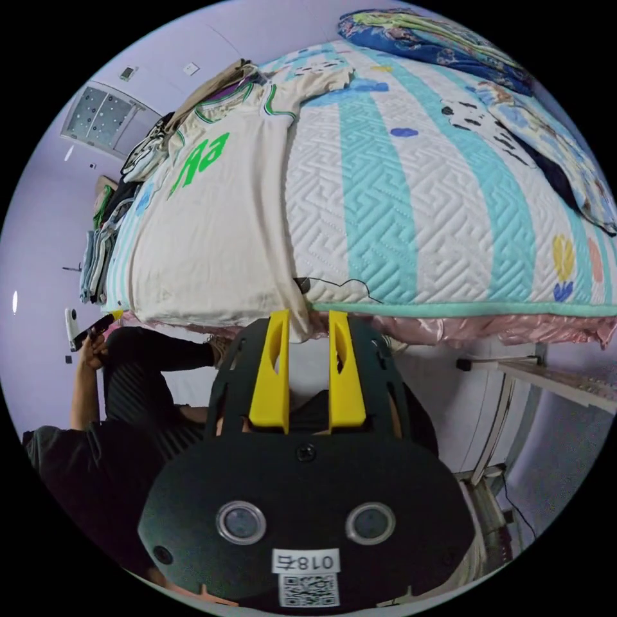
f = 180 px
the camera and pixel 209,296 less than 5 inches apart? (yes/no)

no

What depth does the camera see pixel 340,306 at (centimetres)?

18.0 centimetres

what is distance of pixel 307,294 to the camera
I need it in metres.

0.178 metres

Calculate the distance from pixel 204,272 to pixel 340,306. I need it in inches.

7.3 inches

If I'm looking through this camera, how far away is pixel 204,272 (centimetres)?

22.1 centimetres

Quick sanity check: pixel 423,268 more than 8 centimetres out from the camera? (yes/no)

yes

